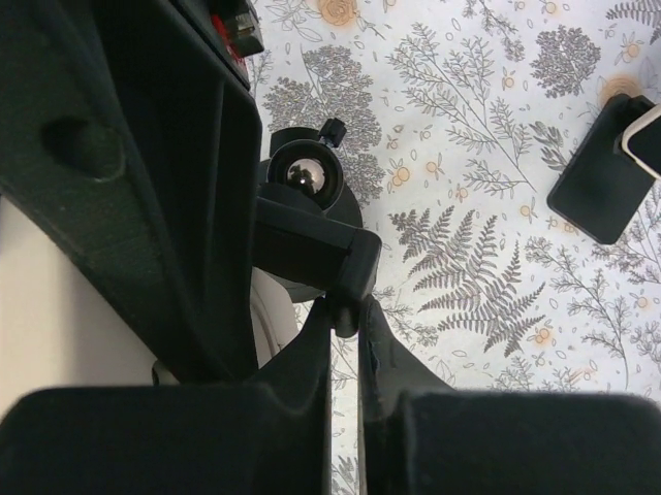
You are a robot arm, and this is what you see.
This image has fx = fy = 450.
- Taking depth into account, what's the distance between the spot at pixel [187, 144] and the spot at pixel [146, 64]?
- 17 millimetres
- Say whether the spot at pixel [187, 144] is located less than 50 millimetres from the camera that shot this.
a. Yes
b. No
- b.
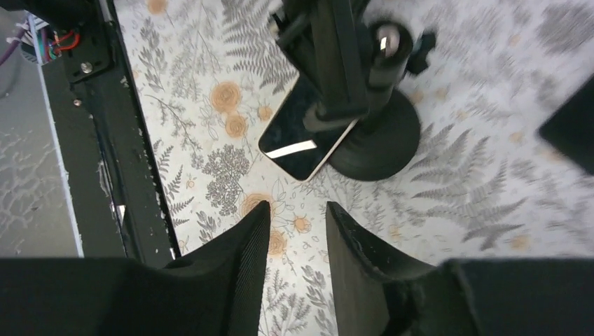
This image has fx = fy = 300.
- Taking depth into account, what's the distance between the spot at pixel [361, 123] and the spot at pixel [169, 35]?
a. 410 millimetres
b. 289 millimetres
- b.
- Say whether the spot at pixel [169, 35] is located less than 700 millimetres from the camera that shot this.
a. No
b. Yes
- b.
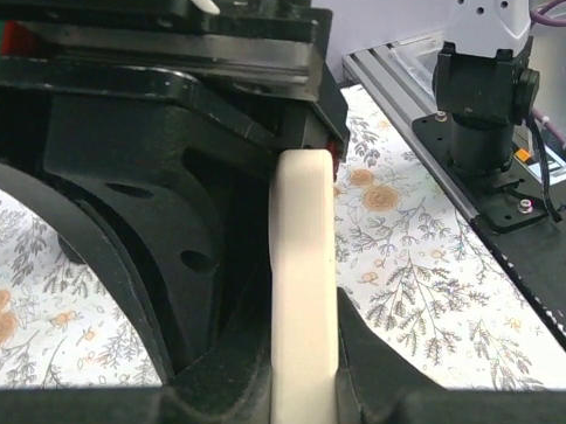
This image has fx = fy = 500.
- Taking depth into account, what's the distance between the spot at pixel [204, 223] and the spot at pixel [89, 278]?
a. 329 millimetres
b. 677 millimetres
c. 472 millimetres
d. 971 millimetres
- c.
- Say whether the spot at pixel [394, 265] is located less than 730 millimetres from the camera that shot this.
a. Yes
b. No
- a.
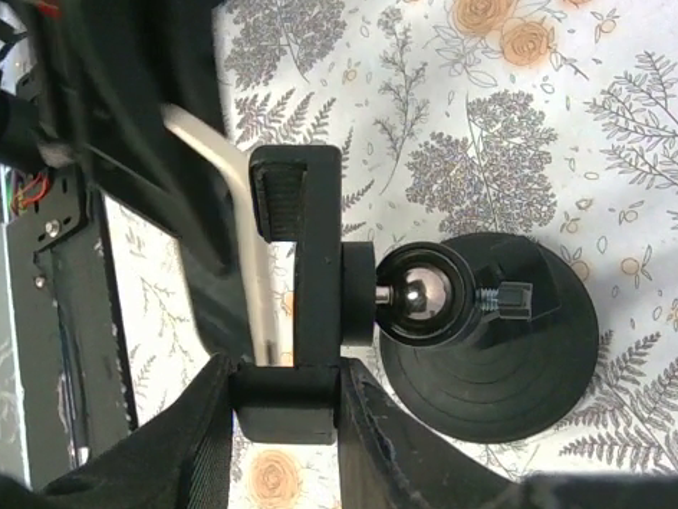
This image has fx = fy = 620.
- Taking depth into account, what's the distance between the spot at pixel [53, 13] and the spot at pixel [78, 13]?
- 16 millimetres
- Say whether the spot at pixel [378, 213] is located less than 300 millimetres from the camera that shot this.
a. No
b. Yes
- a.
